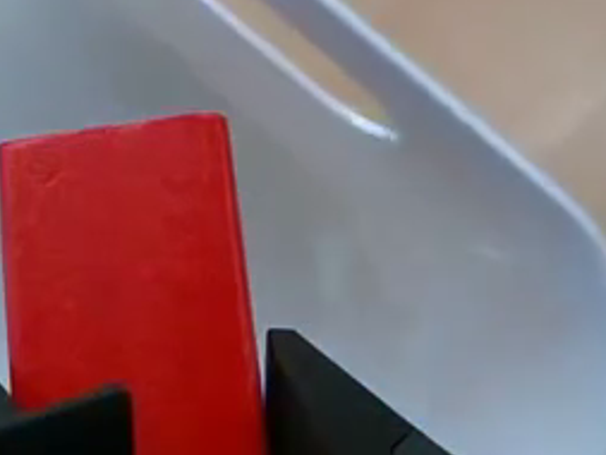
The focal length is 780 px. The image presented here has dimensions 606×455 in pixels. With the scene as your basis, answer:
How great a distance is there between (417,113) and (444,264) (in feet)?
0.10

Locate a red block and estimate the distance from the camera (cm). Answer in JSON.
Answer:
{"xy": [142, 283], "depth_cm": 9.0}

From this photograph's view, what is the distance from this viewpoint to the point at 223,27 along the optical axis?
161 millimetres

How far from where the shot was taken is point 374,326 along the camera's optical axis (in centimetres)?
16.7

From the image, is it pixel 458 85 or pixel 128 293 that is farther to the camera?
pixel 458 85

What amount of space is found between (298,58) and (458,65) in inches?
1.29

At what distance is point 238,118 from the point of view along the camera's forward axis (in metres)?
0.16

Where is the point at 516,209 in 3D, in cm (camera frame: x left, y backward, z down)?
(-4.3, -17.0, -0.4)

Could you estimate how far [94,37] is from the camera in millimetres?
158

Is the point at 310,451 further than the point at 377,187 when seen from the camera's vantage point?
No

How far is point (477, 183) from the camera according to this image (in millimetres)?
169

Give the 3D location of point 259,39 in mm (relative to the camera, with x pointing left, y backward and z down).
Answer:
(9, -162, -39)

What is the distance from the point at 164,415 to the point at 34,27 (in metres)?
0.10

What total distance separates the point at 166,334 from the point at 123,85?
0.276 feet

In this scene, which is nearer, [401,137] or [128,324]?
[128,324]

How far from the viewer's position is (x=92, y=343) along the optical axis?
88 millimetres

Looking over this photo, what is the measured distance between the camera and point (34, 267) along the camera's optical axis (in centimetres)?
8.9

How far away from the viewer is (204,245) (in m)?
0.09
